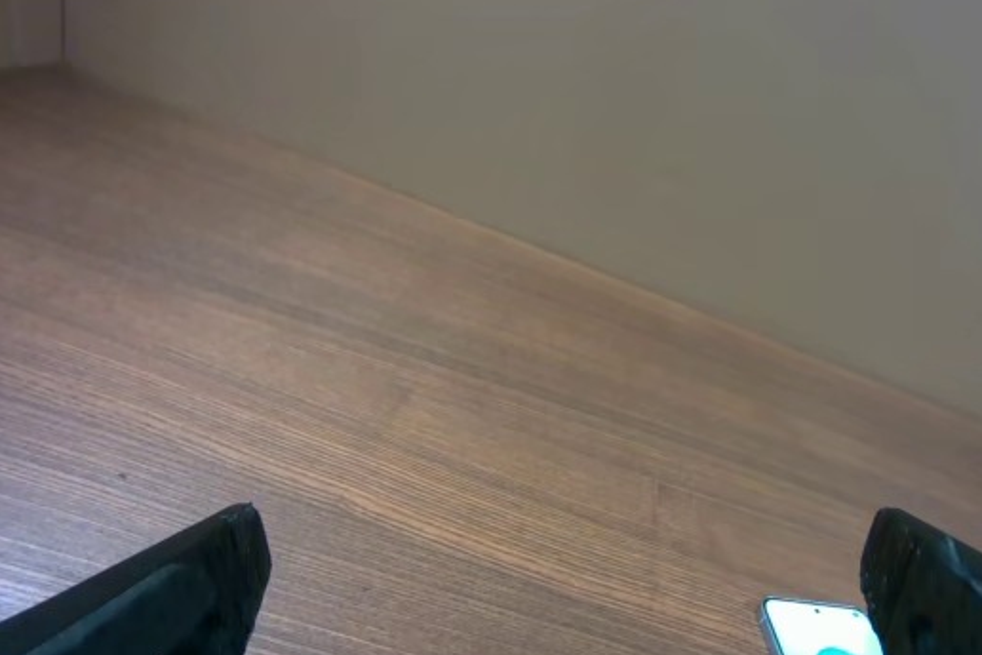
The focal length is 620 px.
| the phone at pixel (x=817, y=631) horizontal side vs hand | right |
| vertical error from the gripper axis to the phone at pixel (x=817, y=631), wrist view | 21.8 centimeters down |
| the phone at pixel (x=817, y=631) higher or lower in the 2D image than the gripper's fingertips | lower |
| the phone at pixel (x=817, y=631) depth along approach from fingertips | 14.7 centimeters |
